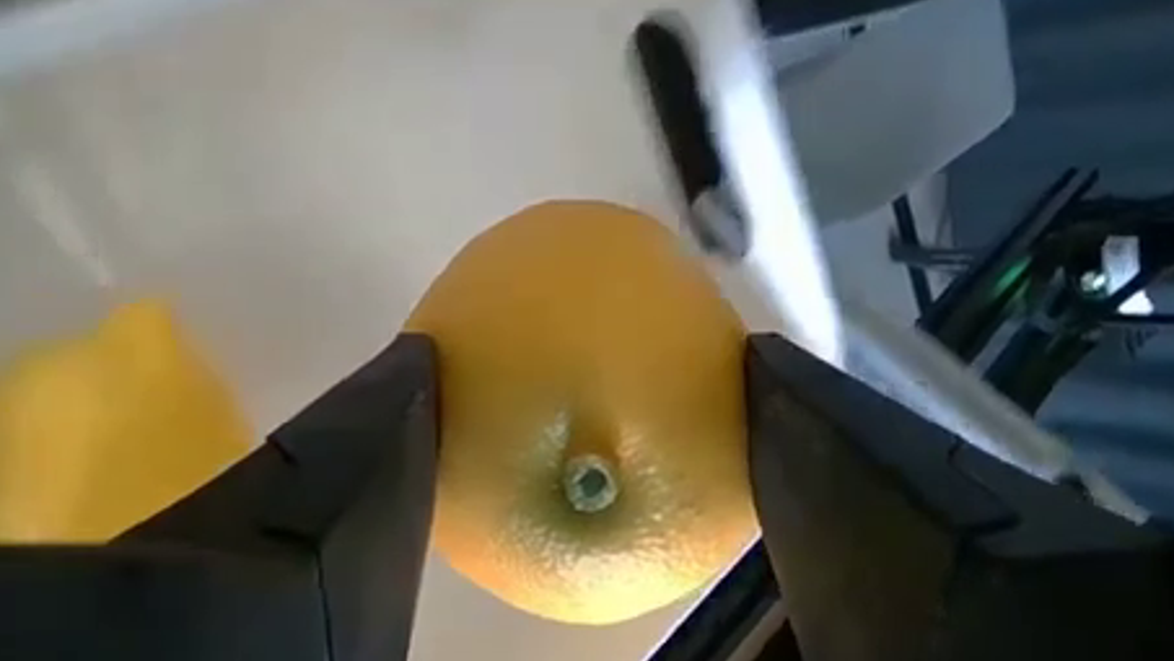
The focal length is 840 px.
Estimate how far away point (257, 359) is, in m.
0.185
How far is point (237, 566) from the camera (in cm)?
4.5
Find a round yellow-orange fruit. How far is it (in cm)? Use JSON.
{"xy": [579, 447], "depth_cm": 9.5}
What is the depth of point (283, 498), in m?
0.063
